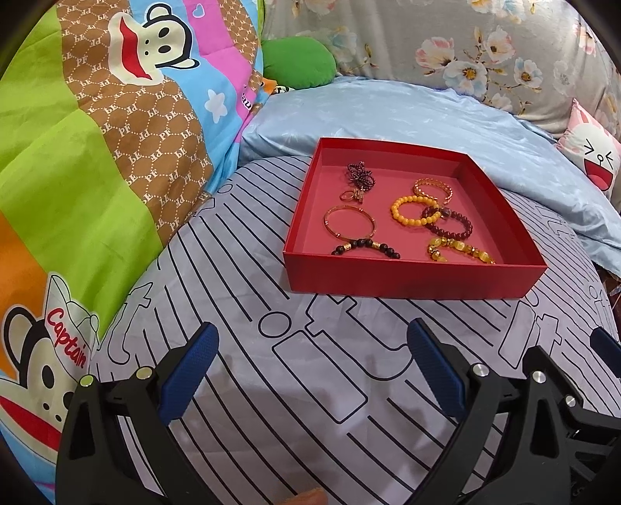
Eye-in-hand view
Which one is deeper in the image, point (243, 77) or point (302, 270)?
=> point (243, 77)
how far away is point (290, 318) from the camera in this shot
Answer in mm. A rough figure will do. Digits only.
=> 186
How far is point (282, 96) away from point (361, 103)? Answer in mm. A rough figure will do. Digits only.
=> 259
Point (342, 233) — depth? Answer in mm. A rough figure will do. Digits only.
=> 249
Say the depth of point (361, 103). Answer in mm. A rough figure will do. Digits only.
=> 546
